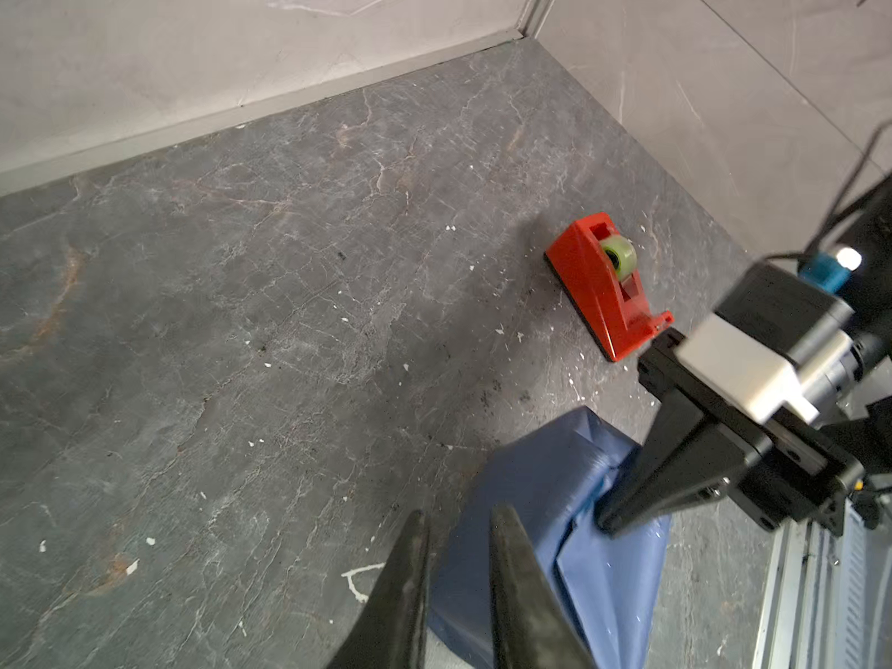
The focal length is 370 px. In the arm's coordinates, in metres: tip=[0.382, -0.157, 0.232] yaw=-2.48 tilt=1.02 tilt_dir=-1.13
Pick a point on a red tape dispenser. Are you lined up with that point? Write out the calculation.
Red tape dispenser: at (607, 284)
Where the gripper would land, going straight down: (360, 540)
Gap right in the picture ≈ 0.230 m
Gap up in the picture ≈ 0.232 m
Picture right, in the arm's axes = (cos(yaw), sin(yaw)) = (cos(-2.48), sin(-2.48)) = (-0.789, -0.614)
Picture up, in the arm's axes = (-sin(yaw), cos(yaw)) = (0.614, -0.789)
Move = gap right × picture right + gap up × picture up = 0.230 × (-0.789, -0.614) + 0.232 × (0.614, -0.789) = (-0.039, -0.324) m
Target = tip + move = (0.382, -0.157) + (-0.039, -0.324) = (0.343, -0.481) m
Length of the move = √((-0.039)² + (-0.324)²) = 0.326 m
Lined up (within 0.02 m)? 0.326 ≥ 0.02, so no
